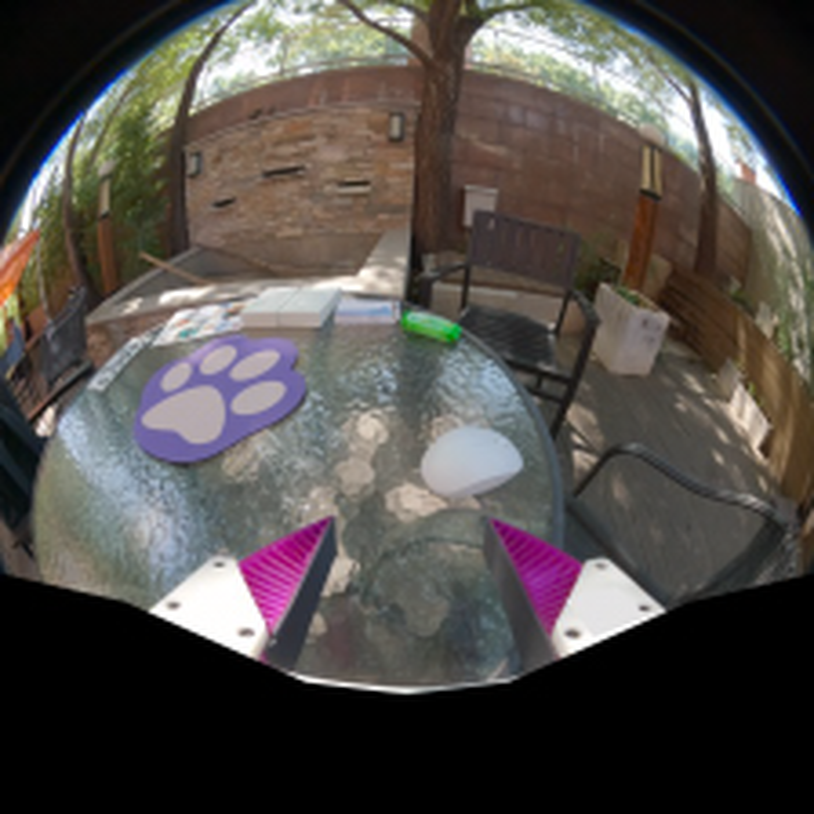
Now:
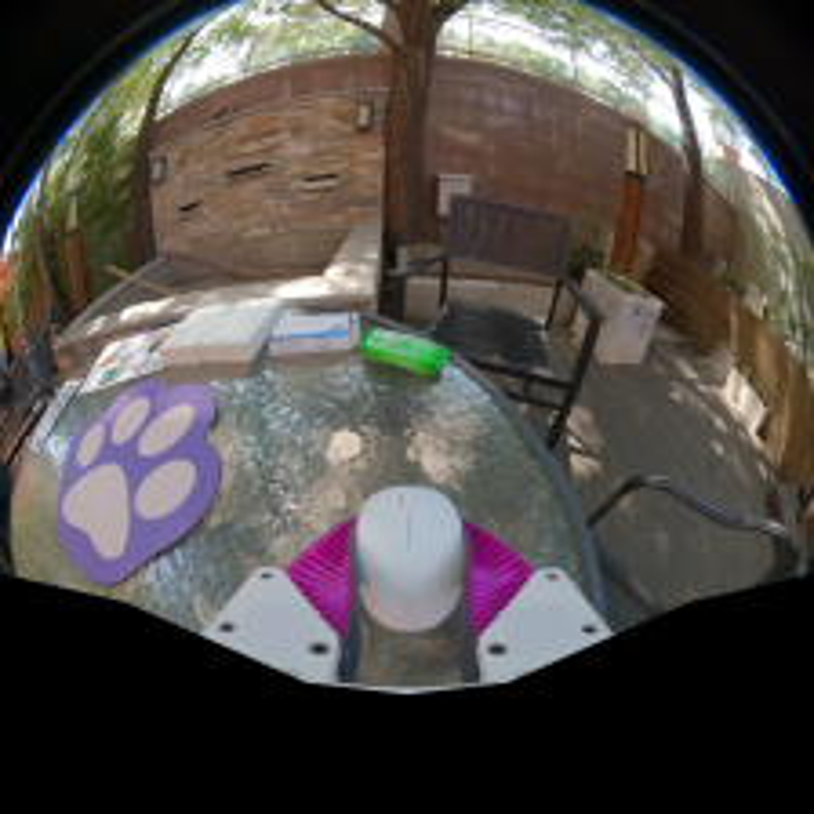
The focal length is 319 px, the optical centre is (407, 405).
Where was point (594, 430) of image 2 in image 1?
[596, 430]
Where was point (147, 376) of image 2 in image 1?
[227, 333]
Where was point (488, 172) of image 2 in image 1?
[513, 185]
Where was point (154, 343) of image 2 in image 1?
[228, 312]
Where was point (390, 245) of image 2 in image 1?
[417, 252]
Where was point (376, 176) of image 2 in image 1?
[405, 186]
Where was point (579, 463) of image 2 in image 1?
[581, 459]
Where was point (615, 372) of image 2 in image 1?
[622, 381]
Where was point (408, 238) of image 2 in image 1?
[435, 246]
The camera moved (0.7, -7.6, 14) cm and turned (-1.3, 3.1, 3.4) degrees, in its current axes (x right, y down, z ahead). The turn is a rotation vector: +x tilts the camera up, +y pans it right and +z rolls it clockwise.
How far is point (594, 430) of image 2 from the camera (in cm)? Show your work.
Same point in image 1: (596, 430)
Lens distortion: too large to triangulate
Depth by eye ≈ 133.7 cm
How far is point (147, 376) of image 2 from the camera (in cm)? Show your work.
Same point in image 1: (227, 333)
Lens distortion: too large to triangulate
Depth by eye ≈ 31.5 cm
